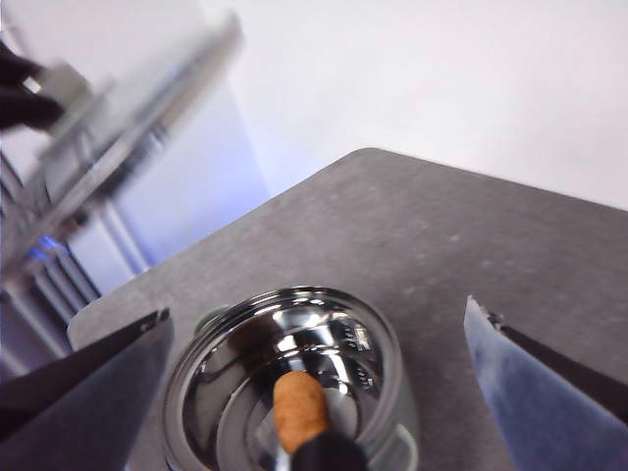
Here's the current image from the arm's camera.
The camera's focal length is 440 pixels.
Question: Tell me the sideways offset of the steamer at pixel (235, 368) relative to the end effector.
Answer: 9.9 cm to the left or so.

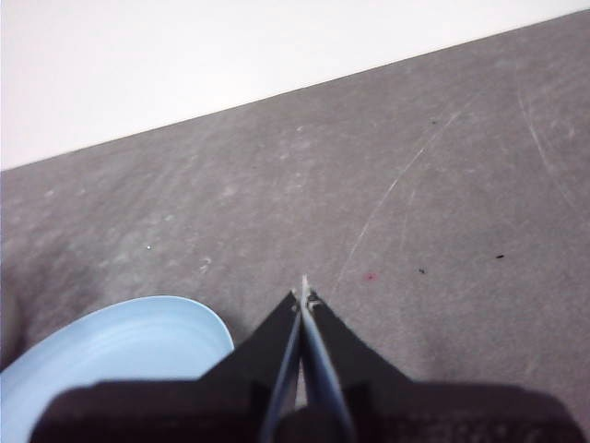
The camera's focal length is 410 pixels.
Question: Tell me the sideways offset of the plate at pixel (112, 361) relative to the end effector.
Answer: 14.1 cm to the left or so.

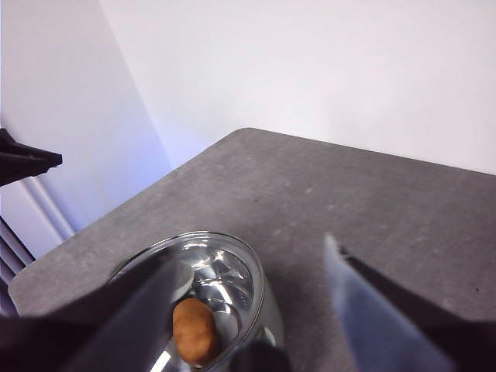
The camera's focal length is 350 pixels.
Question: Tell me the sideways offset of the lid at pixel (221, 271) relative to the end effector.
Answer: 5.0 cm to the left or so.

